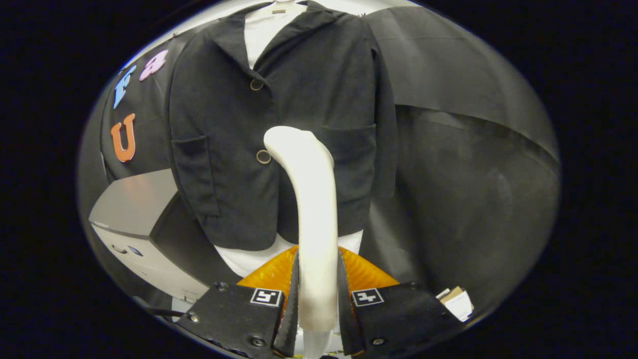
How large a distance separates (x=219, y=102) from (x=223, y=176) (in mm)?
125

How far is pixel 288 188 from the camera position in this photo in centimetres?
23.5

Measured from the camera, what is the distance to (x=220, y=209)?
0.23m

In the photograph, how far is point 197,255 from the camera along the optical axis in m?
0.25

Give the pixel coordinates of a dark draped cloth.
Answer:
(474, 150)

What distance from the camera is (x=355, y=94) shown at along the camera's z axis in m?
0.21

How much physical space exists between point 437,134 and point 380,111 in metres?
0.25

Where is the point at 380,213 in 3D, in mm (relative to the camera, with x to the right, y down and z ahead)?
(295, 186, 736)

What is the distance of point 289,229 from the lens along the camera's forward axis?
0.869ft

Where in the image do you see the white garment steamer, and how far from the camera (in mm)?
[312,211], 127 mm

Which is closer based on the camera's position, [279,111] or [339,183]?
[279,111]

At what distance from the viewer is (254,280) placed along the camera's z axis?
0.252 ft

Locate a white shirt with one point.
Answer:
(261, 33)

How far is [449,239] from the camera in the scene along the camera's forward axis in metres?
0.37

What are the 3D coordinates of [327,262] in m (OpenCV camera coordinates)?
(0.006, 0.068, 0.103)

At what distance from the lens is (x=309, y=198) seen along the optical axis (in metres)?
0.13

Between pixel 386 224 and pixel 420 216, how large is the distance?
241 millimetres

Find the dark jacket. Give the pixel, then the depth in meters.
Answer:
(263, 109), 0.191 meters

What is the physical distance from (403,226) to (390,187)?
41.8 cm

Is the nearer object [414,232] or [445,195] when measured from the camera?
[445,195]

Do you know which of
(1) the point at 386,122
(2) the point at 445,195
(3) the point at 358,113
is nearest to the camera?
(3) the point at 358,113
